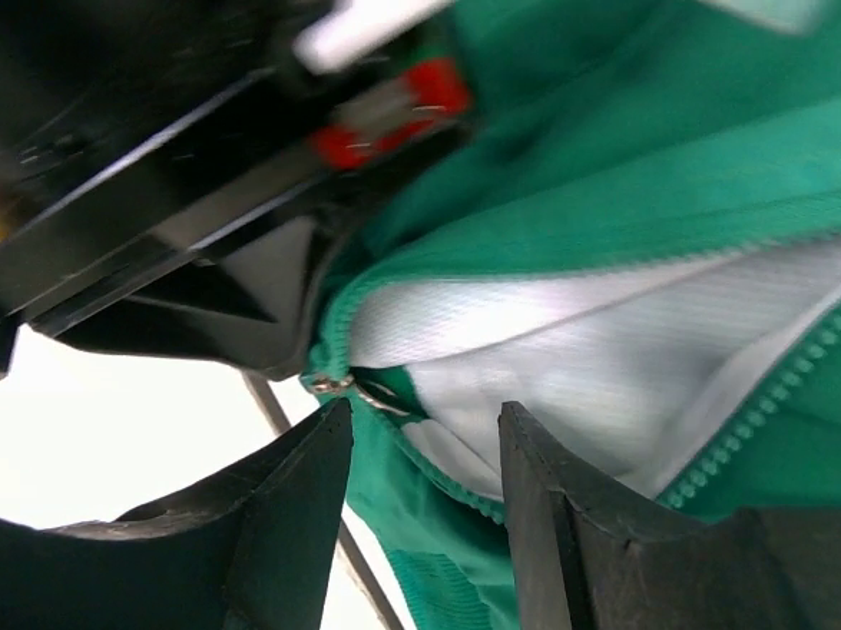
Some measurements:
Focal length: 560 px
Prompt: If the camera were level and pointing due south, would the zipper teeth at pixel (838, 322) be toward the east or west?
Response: West.

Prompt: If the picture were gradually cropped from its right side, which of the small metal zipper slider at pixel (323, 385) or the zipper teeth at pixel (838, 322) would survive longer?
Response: The small metal zipper slider.

